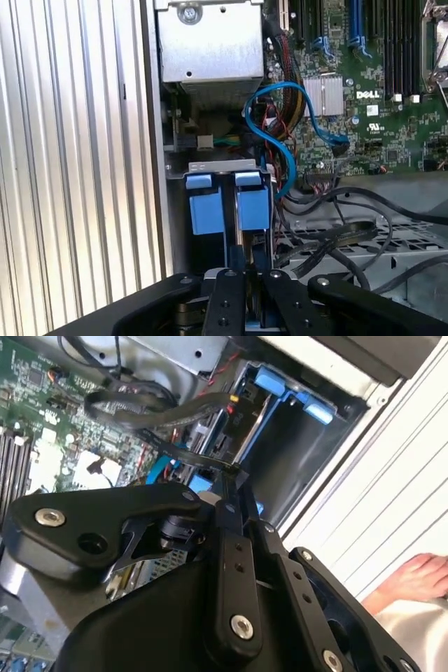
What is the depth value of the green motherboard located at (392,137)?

32.0 cm.

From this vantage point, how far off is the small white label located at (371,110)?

31.5 cm.

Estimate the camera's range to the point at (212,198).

18.5 cm.

